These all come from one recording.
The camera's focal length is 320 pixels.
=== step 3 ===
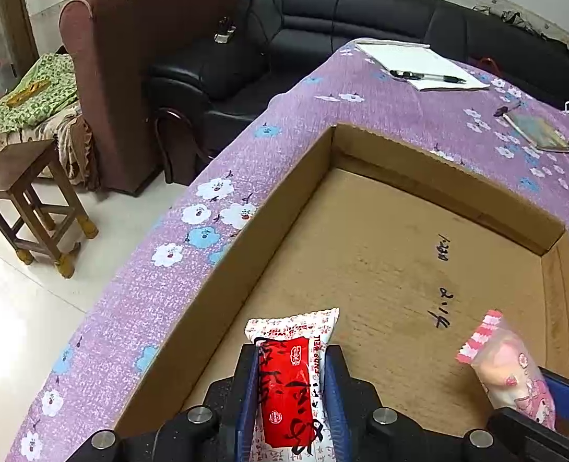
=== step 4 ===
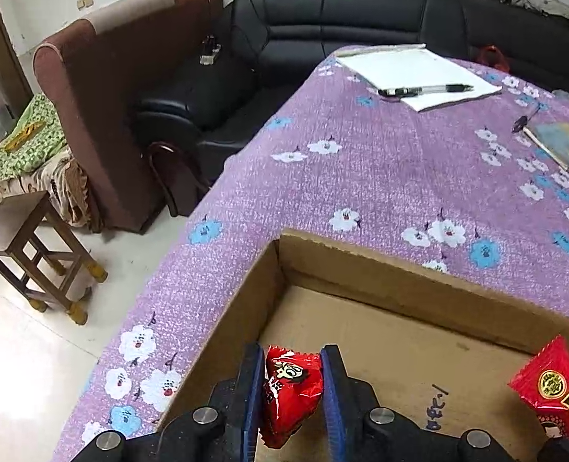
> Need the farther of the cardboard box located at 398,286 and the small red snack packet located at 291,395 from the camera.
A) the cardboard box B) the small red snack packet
A) the cardboard box
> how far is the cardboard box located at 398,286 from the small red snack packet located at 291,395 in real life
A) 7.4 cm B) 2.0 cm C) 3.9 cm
A) 7.4 cm
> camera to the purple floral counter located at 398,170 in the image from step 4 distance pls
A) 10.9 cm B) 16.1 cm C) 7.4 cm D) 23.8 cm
D) 23.8 cm
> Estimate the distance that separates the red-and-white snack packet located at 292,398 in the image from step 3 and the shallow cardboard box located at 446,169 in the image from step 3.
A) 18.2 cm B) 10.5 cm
A) 18.2 cm
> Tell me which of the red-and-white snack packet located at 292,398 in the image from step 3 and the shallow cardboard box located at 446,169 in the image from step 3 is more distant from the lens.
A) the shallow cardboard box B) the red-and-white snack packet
A) the shallow cardboard box
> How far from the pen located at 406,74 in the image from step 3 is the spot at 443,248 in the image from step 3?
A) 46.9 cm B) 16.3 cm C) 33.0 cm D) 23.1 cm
C) 33.0 cm
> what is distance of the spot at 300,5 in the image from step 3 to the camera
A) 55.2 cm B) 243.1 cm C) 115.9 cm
C) 115.9 cm
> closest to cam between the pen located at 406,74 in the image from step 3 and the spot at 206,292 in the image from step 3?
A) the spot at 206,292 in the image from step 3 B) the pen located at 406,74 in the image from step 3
A) the spot at 206,292 in the image from step 3
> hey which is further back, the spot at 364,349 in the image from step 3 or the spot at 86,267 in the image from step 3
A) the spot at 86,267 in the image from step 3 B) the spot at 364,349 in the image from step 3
A) the spot at 86,267 in the image from step 3
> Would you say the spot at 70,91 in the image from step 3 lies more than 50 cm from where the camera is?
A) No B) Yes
B) Yes
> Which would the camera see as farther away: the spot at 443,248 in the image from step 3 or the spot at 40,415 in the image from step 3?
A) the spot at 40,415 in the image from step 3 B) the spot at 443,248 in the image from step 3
B) the spot at 443,248 in the image from step 3
